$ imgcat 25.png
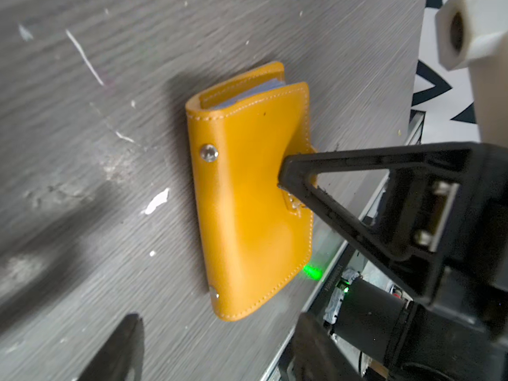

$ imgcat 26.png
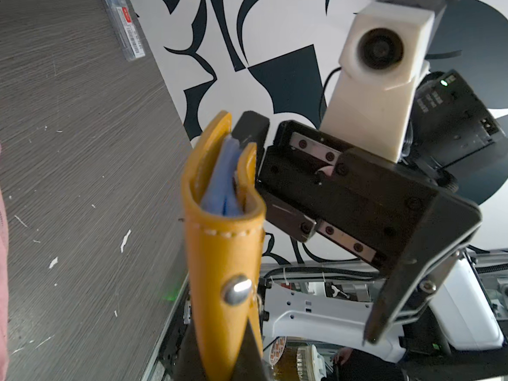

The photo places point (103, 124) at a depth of 395 mm.
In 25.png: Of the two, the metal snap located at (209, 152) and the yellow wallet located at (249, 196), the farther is the yellow wallet.
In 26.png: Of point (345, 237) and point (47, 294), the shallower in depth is point (345, 237).
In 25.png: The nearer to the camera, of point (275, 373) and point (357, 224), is point (357, 224).
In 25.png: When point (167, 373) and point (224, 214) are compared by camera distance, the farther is point (167, 373).
